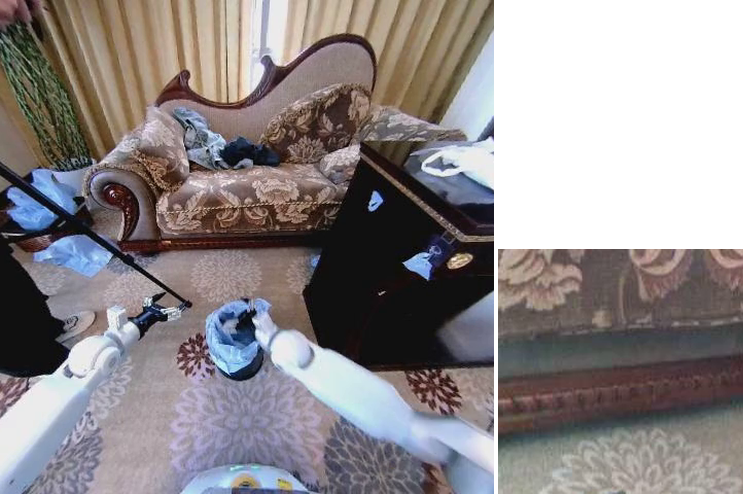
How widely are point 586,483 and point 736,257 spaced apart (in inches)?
18.79

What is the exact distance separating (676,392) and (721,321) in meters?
0.179

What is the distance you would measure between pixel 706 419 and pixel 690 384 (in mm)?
156

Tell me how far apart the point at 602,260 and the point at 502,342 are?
0.222 m

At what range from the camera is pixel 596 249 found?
0.731 m

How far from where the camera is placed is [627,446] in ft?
3.194

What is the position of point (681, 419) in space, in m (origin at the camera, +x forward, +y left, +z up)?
(1.065, -0.165, -0.095)

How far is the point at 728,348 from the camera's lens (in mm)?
971

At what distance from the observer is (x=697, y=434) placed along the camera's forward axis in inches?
40.34

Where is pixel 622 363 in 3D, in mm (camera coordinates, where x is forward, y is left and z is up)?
(900, -8, 14)

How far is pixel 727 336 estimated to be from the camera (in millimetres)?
949

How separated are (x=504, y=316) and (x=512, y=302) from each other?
2.2cm

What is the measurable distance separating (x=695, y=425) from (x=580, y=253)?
1.617 ft

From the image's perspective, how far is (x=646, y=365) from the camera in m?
0.922

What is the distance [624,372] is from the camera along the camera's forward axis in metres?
0.908

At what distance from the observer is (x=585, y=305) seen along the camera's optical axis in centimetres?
74.6

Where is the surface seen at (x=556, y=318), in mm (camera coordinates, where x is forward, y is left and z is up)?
(739, 107, 69)

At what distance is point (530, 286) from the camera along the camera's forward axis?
0.711 metres
